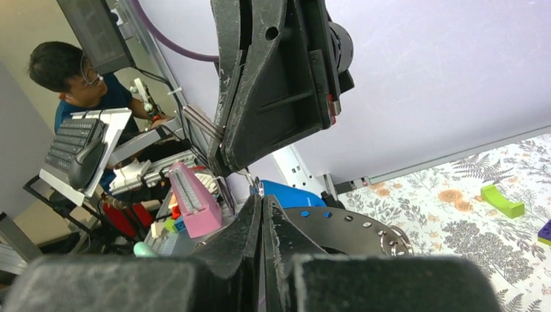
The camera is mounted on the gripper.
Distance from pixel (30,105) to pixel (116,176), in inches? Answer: 55 inches
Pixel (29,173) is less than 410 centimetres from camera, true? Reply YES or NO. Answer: YES
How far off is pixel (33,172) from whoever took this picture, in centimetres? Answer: 209 centimetres
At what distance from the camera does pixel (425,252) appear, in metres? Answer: 0.59 metres
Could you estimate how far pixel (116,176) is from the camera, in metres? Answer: 1.41 metres
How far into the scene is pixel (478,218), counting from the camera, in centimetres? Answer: 61 centimetres
